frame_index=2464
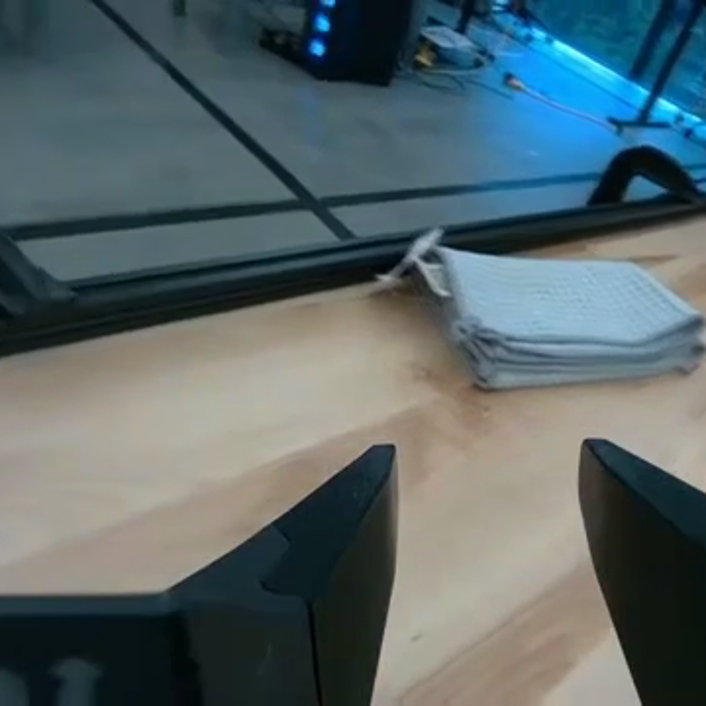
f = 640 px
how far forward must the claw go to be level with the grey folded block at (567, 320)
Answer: 28.1 cm
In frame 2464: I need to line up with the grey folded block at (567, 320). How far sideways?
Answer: 7.5 cm right
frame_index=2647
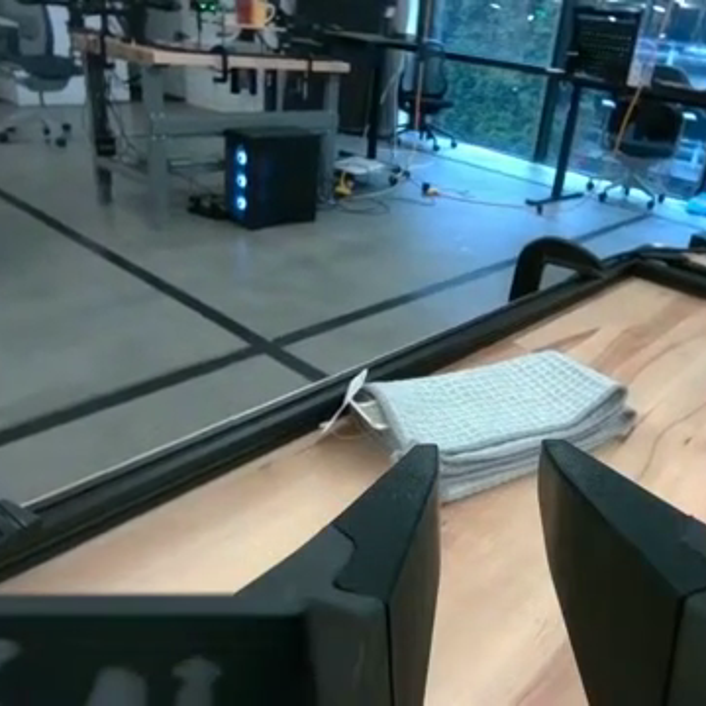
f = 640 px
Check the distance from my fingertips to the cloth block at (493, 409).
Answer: 32.1 cm
